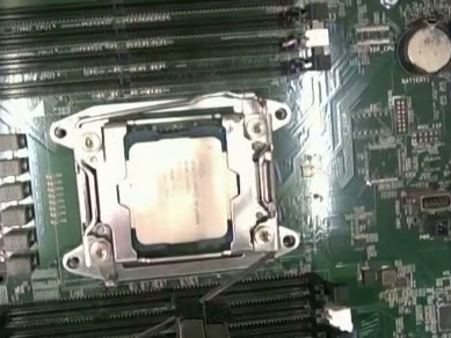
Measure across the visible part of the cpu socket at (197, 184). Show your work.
True span ≈ 8.4 cm
Edge pixels: (79, 197), (274, 177)
Apparent span = √((274 − 79)² + (197 − 177)²) = 196 px
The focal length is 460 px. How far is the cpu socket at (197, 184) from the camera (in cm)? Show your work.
Depth = focal length × true span / apparent span = 460 × 8.4 / 196 = 19.7 cm
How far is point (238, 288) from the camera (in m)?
0.203
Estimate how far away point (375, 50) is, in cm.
20.3
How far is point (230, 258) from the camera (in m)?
0.201
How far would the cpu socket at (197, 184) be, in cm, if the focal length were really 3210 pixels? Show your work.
Depth = focal length × true span / apparent span = 3210 × 8.4 / 196 = 137.6 cm
